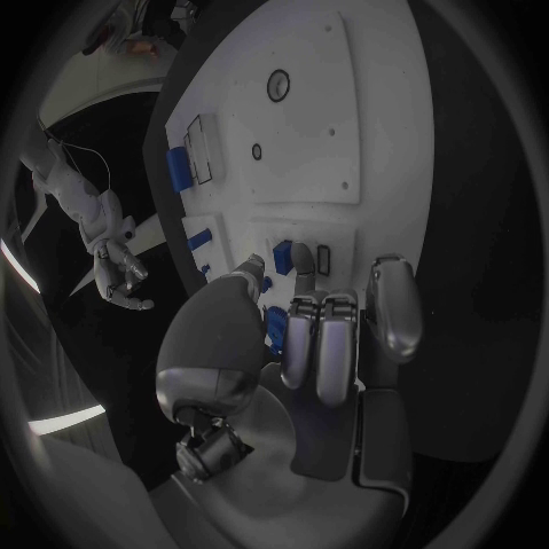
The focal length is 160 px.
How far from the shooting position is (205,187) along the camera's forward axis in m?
0.209

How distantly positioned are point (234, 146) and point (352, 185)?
0.127m

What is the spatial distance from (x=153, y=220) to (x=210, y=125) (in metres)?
1.382

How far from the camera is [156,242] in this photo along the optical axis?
1147mm

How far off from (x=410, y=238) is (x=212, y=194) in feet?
0.763

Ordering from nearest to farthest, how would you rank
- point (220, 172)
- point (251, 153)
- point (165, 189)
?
point (251, 153) → point (220, 172) → point (165, 189)

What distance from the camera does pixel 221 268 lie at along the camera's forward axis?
0.249 metres

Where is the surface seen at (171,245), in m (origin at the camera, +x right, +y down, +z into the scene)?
(-0.356, -0.079, 0.470)

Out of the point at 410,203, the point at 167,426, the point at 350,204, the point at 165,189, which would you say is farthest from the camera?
the point at 167,426

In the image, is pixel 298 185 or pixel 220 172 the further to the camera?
pixel 220 172

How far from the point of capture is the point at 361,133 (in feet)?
0.250

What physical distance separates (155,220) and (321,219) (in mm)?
1493

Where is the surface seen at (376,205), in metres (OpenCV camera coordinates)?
(0.070, -0.038, 0.091)

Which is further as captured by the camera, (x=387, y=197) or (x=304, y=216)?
(x=304, y=216)

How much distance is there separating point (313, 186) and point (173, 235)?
0.450 m

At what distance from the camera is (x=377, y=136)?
71 millimetres

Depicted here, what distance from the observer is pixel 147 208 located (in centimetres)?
100.2

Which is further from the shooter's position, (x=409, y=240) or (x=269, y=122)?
(x=269, y=122)

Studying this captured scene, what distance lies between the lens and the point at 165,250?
1.053m

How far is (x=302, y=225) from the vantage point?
0.424ft

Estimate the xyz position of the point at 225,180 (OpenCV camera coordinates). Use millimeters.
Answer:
(-62, -94, 177)

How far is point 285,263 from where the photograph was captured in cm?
14.0

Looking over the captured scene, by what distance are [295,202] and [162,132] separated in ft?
1.175
